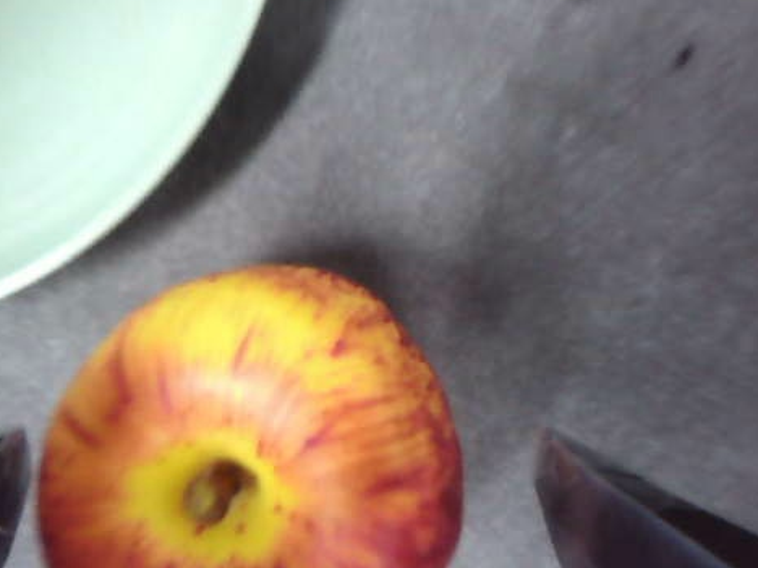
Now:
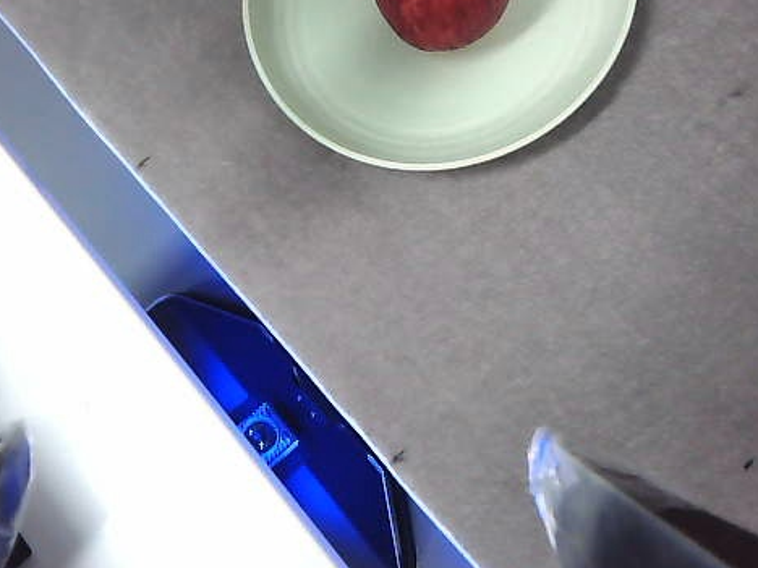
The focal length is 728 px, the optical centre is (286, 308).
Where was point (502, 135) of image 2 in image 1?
[77, 197]
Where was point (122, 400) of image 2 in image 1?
out of view
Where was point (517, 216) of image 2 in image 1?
hidden
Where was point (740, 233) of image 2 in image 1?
[639, 321]
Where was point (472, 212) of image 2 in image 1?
[76, 365]
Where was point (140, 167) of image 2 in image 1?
out of view
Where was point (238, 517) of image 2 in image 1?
out of view
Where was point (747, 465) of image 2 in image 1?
out of view
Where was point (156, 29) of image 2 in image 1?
out of view
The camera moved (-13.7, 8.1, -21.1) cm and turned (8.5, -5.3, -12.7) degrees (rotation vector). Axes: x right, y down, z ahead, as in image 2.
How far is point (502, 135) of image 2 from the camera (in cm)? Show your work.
Match in image 1: (77, 197)
Lens distortion: small
Without the rotation = (77, 197) rotated by (-8.5, 5.3, 12.7) degrees = (167, 272)
Parallax in x = 167 - 502 = -335 px
Pixels from centre = 167 - 286 = -119 px
Depth = (focal length · move right - pixels from centre · move ahead) / parallax = (728 · (-13.7) - (-119) · (-21.1)) / (-335) = (-9973.6 - 2510.9) / (-335) = -12484.5 / (-335) = 37.3 cm
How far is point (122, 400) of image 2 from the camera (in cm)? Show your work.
Match in image 1: out of view, so can't triangulate
Depth ≈ 40.5 cm
